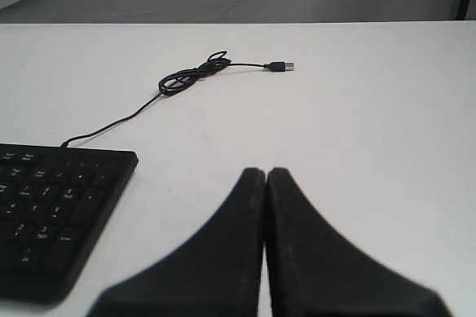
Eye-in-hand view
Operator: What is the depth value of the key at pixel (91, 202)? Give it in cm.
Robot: 32.6
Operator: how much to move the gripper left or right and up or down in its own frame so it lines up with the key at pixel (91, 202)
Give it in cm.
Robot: 13.6 left, then 11.4 down
